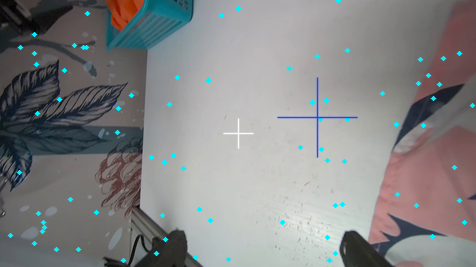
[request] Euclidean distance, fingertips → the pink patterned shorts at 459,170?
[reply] 0.169 m
